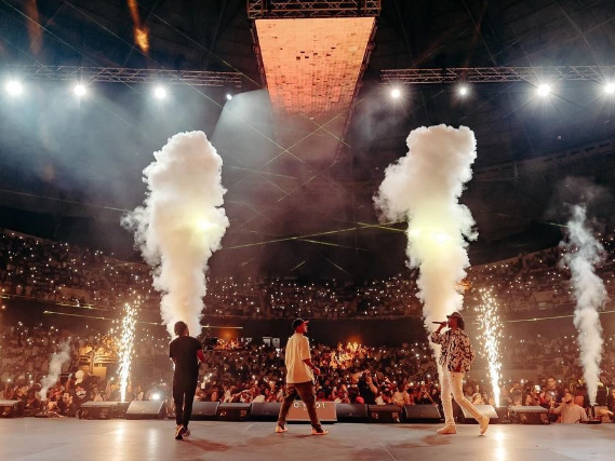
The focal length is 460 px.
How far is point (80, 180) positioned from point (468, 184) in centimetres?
2000

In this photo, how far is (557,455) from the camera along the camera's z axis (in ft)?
14.9

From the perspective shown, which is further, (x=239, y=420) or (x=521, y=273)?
(x=521, y=273)

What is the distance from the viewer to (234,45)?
66.7ft

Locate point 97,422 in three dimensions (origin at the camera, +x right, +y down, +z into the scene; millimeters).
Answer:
(-3649, 3355, 8178)

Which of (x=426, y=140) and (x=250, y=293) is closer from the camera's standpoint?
(x=426, y=140)

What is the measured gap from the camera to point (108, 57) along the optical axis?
2000cm

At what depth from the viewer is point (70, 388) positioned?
14.1m

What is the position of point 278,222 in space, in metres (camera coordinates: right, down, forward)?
(-1.67, -0.44, 26.68)

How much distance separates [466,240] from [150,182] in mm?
18096

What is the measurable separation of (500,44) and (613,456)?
1905 cm

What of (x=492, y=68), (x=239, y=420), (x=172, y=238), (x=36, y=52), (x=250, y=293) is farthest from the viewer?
(x=250, y=293)

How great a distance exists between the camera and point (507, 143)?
2304 centimetres

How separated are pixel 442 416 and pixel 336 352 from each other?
12.6 metres

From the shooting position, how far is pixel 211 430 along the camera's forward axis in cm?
706

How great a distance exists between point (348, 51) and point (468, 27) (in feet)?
31.6

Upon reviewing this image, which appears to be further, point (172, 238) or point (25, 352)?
point (25, 352)

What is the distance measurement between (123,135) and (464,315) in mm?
18343

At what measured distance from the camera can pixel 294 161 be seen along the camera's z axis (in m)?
23.8

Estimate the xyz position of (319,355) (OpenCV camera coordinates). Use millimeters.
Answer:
(532, 5501, 20182)

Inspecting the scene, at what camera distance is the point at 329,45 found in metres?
12.3

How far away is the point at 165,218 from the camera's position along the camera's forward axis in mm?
12111

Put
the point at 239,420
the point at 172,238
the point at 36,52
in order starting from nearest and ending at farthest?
the point at 239,420
the point at 172,238
the point at 36,52
